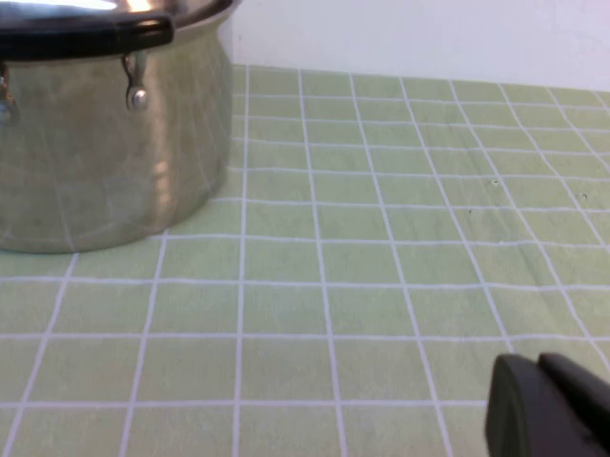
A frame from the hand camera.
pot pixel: (104, 143)
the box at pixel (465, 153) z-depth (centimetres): not found
